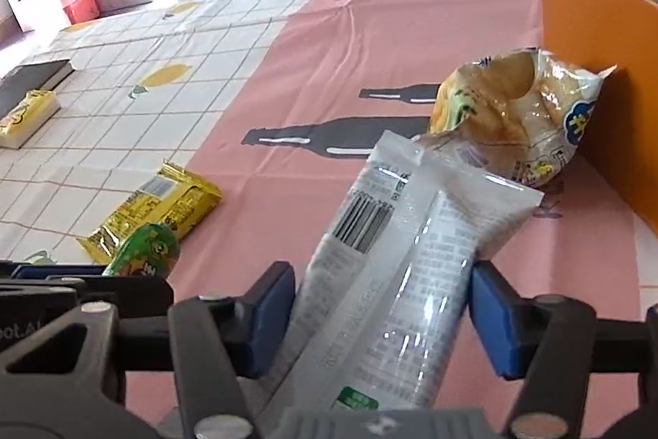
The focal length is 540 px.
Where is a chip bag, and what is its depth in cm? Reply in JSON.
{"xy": [513, 114], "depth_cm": 27.1}
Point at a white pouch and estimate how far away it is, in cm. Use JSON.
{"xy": [377, 312], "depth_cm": 13.6}
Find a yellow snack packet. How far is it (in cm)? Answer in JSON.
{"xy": [177, 198], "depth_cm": 33.0}
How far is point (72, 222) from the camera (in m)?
0.353
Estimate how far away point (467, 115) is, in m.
0.240
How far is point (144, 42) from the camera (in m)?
0.590
